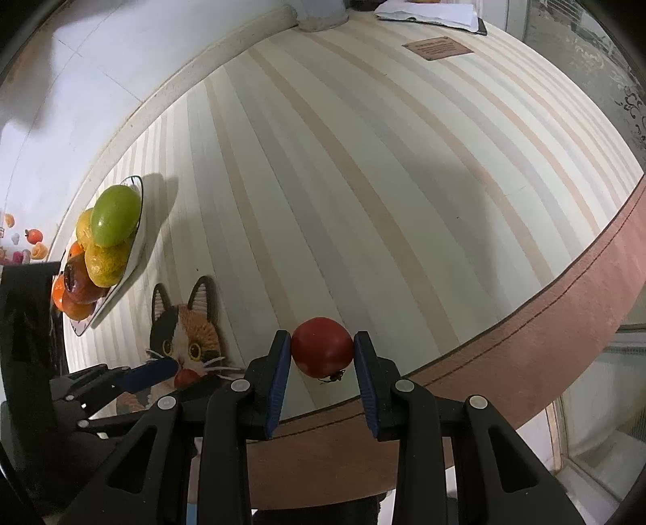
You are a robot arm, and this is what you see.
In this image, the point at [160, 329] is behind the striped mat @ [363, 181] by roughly 33 mm.
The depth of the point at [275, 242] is 173 mm.
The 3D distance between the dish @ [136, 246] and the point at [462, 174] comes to 287 mm.
